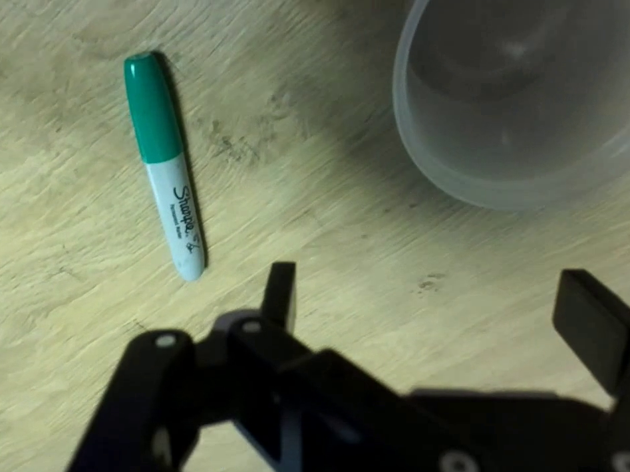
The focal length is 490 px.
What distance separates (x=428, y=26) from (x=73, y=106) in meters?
0.181

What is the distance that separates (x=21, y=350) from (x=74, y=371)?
40mm

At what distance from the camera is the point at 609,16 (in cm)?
21.7

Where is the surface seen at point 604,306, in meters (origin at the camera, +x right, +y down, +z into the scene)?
(0.079, 0.019, 0.131)

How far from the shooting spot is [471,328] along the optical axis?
37.2cm

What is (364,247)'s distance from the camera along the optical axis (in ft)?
1.046

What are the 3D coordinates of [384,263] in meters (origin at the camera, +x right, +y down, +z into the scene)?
(0.047, 0.019, 0.329)

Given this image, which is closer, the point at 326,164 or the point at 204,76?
the point at 204,76

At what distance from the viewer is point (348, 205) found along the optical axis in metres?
0.298

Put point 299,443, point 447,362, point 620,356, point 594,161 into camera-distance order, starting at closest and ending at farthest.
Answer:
point 299,443
point 620,356
point 594,161
point 447,362

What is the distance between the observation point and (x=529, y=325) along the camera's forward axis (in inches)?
14.65

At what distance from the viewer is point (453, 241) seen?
0.319m

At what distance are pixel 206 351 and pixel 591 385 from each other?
0.421 metres

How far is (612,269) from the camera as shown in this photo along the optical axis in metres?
0.340

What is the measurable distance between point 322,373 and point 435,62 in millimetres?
199

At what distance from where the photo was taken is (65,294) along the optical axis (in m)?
0.330

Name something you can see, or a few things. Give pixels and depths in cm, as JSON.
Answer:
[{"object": "cup", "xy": [534, 131], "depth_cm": 22.5}, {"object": "countertop", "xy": [22, 357], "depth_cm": 36.5}, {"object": "capped marker", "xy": [164, 167], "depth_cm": 25.9}]

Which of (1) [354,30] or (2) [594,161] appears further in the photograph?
(1) [354,30]
